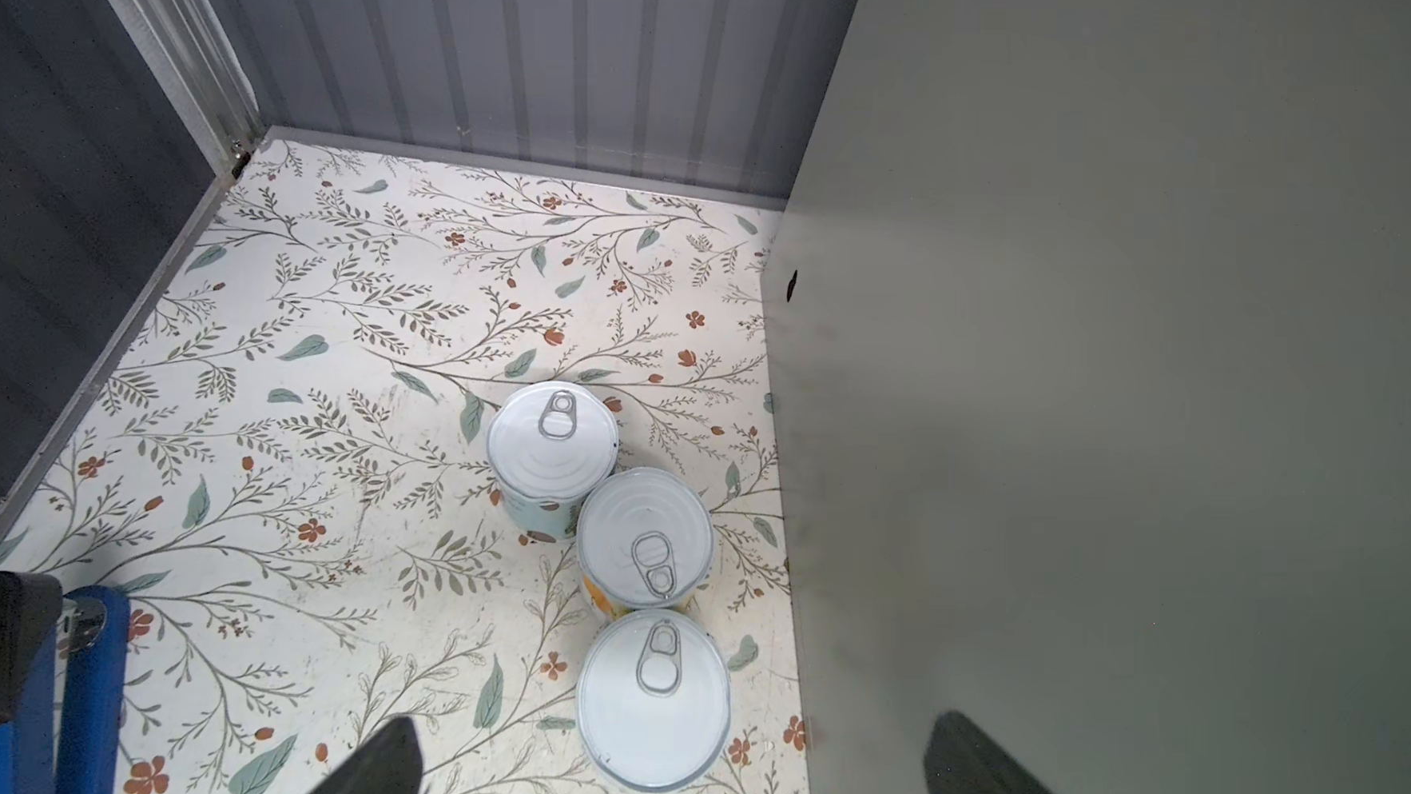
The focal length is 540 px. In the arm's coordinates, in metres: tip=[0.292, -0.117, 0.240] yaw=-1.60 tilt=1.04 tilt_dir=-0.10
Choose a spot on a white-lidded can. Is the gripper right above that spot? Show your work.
White-lidded can: at (654, 685)
Spot straight below the gripper: (618, 783)
Offset right in the image ~ 0.015 m
Offset up in the image ~ 0.037 m
Image right, in the arm's axes = (cos(yaw), sin(yaw)) = (cos(-1.60), sin(-1.60)) = (-0.029, -1.000)
Image up, in the arm's axes = (-sin(yaw), cos(yaw)) = (1.000, -0.029)
Move = offset right * image right + offset up * image up = 0.015 * (-0.029, -1.000) + 0.037 * (1.000, -0.029) = (0.037, -0.016) m
New position = tip + move = (0.292, -0.117) + (0.037, -0.016) = (0.329, -0.133) m
Length of the move = sqrt(0.037**2 + (-0.016)**2) = 0.040 m
Lined up (within 0.02 m)? 0.040 >= 0.02, so no
